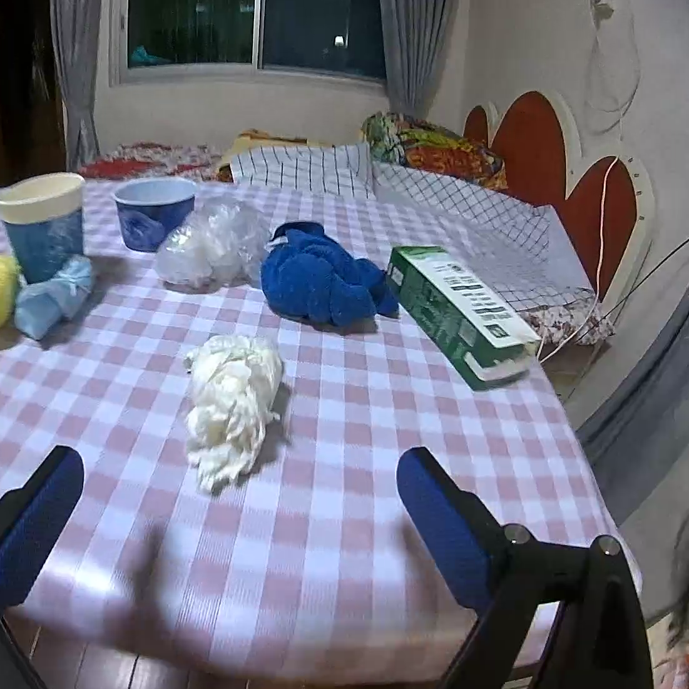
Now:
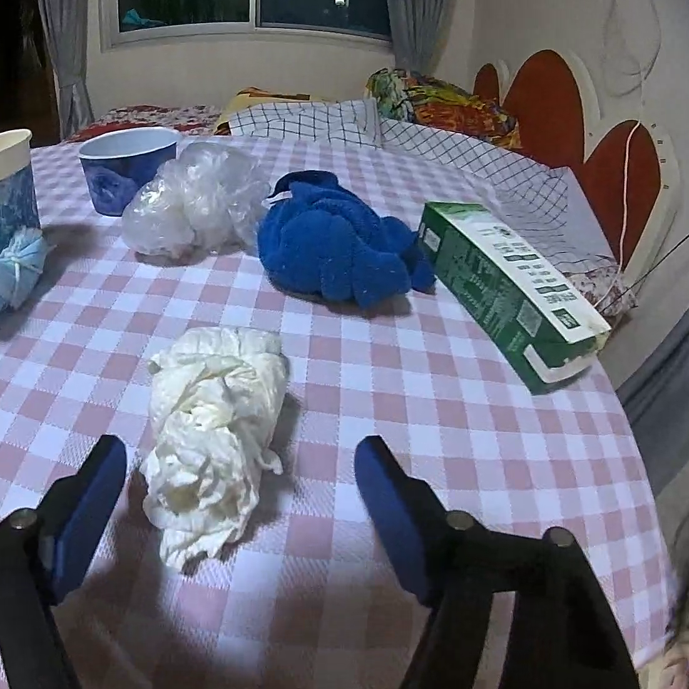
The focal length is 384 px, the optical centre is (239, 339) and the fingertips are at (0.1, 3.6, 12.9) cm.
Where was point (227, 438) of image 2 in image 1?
[245, 396]
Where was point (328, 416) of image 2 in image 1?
[311, 398]
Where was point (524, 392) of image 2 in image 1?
[466, 388]
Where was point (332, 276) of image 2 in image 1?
[315, 303]
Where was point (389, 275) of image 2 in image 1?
[359, 302]
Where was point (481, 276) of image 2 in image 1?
[433, 303]
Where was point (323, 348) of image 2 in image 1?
[308, 354]
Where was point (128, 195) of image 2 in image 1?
[157, 235]
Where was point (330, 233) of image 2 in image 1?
[315, 271]
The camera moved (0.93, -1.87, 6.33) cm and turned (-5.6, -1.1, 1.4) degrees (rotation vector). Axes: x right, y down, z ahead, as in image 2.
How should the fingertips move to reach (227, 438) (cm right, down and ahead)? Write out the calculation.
Match in image 1: (245, 396)
Lens distortion: small
Corrected for the turn = (245, 396) rotated by (5.6, 1.1, -1.4) degrees = (253, 358)
Disparity in y = 358 - 438 = -80 px
Pixels from centre = 358 - 339 = 19 px
Depth = (focal length * move down - pixels from centre * move ahead) / disparity = (384 * (-1.87) - 19 * 6.33) / (-80) = (-718.08 - 120.27) / (-80) = -838.35 / (-80) = 10.5 cm
Right of the camera = (x - centre x) * depth / focal length = (227 - 239) * 10.5 / 384 = -0.3 cm
Down from the camera = (y - centre y) * depth / focal length = (438 - 339) * 10.5 / 384 = 2.7 cm
From the fingertips = (right, down, depth) - fingertips = (-0.3, 2.7, 10.5) - (0.1, 3.6, 12.9) = (-0.4, -0.9, -2.4) cm
Is that point where the fingertips would close? maybe
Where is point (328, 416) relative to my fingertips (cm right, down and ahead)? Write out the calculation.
Match in image 1: (311, 398)
Lens distortion: small
Corrected for the turn = (311, 398) rotated by (5.6, 1.1, -1.4) degrees = (319, 358)
Disparity in y = 358 - 416 = -58 px
Pixels from centre = 358 - 339 = 19 px
Depth = (focal length * move down - pixels from centre * move ahead) / disparity = (384 * (-1.87) - 19 * 6.33) / (-58) = (-718.08 - 120.27) / (-58) = -838.35 / (-58) = 14.5 cm
Right of the camera ≈ 3.5 cm
Down from the camera ≈ 3.0 cm
From the fingertips = (right, down, depth) - fingertips = (3.5, 3.0, 14.5) - (0.1, 3.6, 12.9) = (3.4, -0.6, 1.6) cm
Is that point where the fingertips would close? no
